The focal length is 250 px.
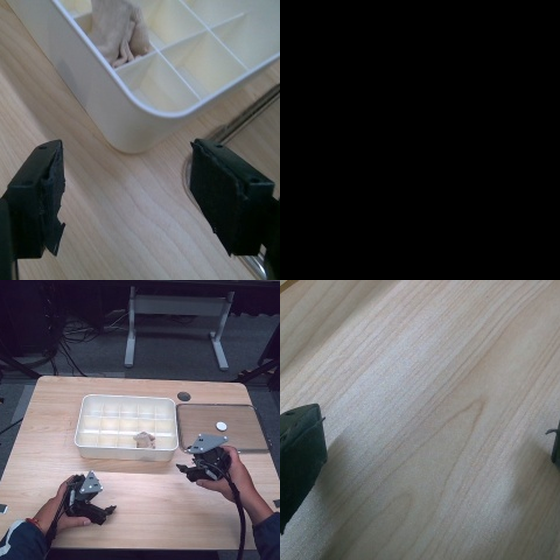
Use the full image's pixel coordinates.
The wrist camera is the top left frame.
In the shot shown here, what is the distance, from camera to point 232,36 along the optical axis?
283 millimetres

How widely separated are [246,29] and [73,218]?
0.249m

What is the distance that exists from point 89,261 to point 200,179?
0.116m

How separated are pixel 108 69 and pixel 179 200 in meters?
0.122

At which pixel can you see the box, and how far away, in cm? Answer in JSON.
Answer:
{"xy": [134, 117], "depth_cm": 15.5}

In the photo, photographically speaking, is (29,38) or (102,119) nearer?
(102,119)

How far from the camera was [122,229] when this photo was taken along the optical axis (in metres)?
0.187

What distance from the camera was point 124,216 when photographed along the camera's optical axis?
0.191 metres

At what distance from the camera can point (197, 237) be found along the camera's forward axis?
204 mm

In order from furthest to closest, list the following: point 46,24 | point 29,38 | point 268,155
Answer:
point 268,155
point 29,38
point 46,24

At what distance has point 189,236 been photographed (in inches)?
7.94

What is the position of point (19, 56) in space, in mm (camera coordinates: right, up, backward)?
(-110, 76, -219)

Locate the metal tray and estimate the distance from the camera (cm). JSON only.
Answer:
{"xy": [233, 125], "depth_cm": 25.8}

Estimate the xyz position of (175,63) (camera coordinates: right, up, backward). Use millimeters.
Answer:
(33, 74, -252)

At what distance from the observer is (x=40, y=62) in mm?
224

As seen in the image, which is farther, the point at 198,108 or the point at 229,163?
the point at 198,108

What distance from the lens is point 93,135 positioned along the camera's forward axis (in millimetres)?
211

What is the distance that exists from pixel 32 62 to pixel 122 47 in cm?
8.8

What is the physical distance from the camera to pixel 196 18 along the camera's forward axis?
0.238 meters
